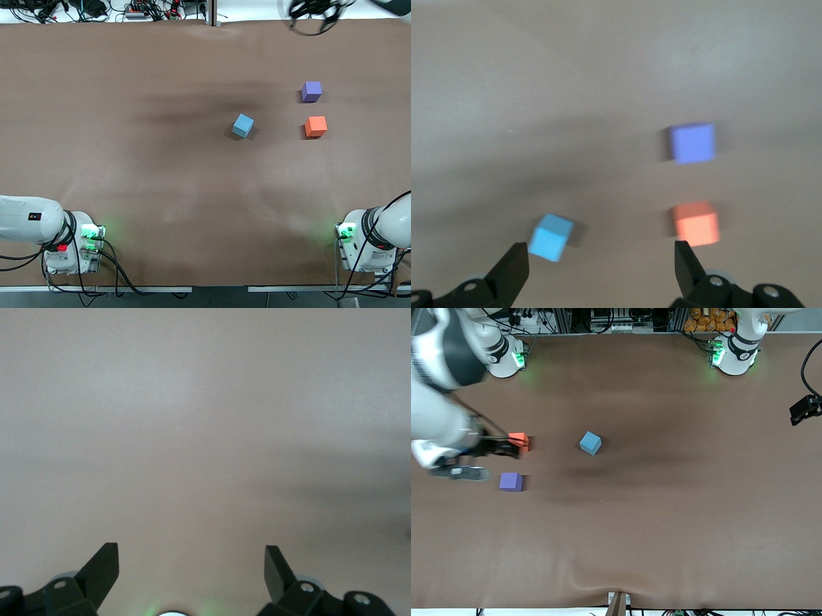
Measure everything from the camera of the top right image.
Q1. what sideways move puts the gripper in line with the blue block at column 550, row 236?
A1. For the blue block at column 550, row 236: 12.0 cm left.

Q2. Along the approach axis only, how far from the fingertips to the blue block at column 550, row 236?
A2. 31.5 cm forward.

